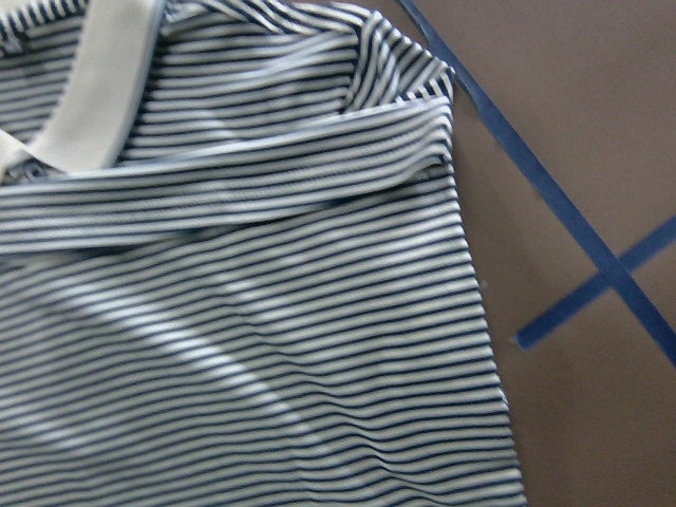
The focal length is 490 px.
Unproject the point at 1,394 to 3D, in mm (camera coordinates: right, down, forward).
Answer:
(-199, 84, 287)

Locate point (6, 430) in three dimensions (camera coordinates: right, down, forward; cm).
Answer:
(-19.5, 10.5, 28.5)

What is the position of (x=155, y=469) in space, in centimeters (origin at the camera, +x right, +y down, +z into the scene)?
(-10.4, 12.3, 27.6)

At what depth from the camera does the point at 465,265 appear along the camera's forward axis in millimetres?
251

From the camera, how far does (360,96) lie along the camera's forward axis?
0.840 feet

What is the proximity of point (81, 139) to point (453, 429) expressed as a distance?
259 mm

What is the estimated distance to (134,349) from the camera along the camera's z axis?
0.899 ft

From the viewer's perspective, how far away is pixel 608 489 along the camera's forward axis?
0.24 m

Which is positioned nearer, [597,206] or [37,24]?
[597,206]

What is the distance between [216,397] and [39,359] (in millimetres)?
109

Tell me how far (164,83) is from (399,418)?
22.2 cm

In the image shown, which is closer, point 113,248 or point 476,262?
point 476,262

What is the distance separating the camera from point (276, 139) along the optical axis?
10.23 inches

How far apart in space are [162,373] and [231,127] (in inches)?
5.61

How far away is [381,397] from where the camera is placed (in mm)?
255

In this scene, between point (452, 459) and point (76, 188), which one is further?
point (76, 188)

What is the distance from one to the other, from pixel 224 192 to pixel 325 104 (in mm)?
72

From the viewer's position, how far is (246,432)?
10.50 inches

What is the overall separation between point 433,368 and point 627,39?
192 millimetres

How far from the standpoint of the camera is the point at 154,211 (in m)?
0.27

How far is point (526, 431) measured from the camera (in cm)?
24.8
